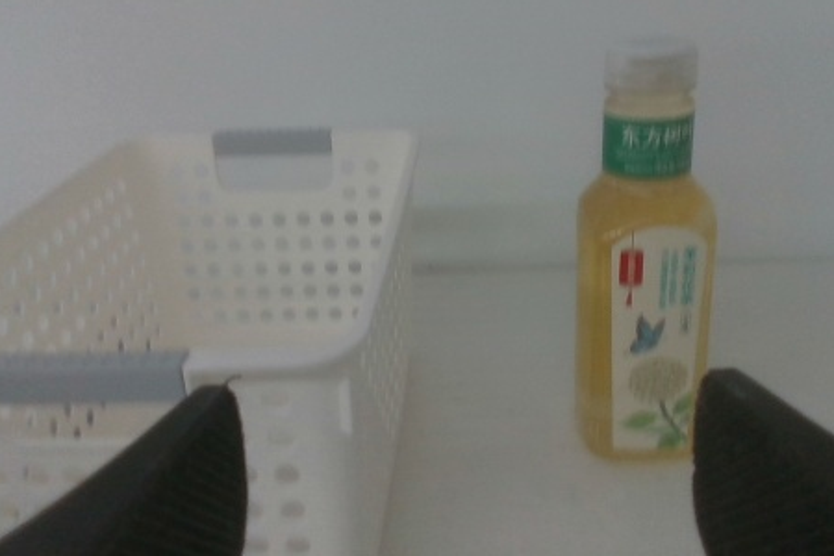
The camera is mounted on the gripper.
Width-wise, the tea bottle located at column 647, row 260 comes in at 6.1 cm.
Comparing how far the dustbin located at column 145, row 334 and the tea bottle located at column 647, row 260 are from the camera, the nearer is the tea bottle.
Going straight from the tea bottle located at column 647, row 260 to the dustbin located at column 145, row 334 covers 31.7 cm.
